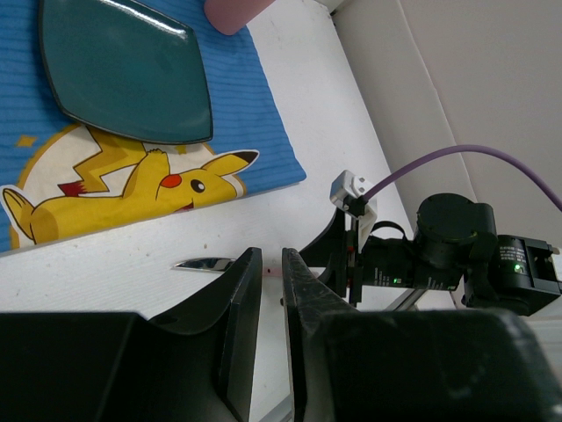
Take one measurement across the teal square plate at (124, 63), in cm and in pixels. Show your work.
Actual size ≈ 18.6 cm
Edge pixels: (46, 72), (204, 72)
Apparent size = 204 - 46 = 158 px
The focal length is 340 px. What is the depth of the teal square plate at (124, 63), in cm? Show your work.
Depth = focal length × actual size / apparent size = 340 × 18.6 / 158 = 40.0 cm
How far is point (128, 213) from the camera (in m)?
0.338
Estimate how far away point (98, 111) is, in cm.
34.0
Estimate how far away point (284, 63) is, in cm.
63.9
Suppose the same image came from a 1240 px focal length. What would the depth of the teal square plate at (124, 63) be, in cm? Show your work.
Depth = focal length × actual size / apparent size = 1240 × 18.6 / 158 = 146.0 cm
